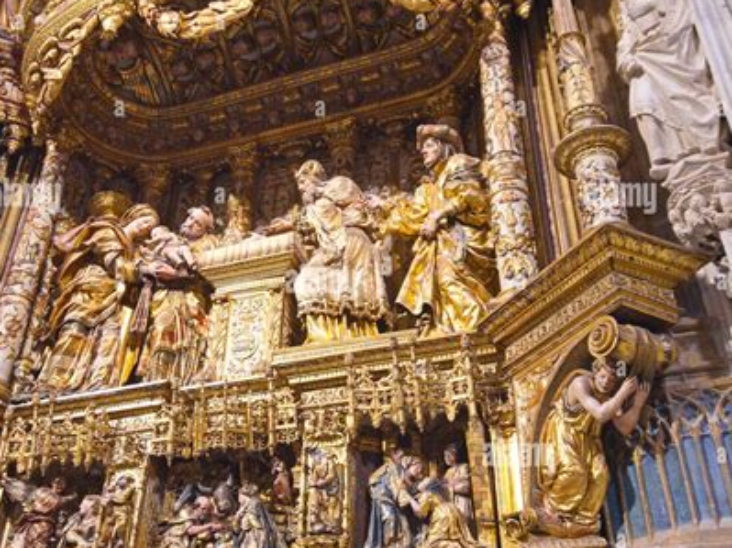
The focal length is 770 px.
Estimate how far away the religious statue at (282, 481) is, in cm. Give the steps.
Edge pixels: (281, 459), (281, 504)
Actual size ≈ 30.6 cm
Apparent size = 504 - 459 = 45 px
Distance from the camera = focal length × actual size / apparent size = 770 × 30.6 / 45 = 523.6 cm
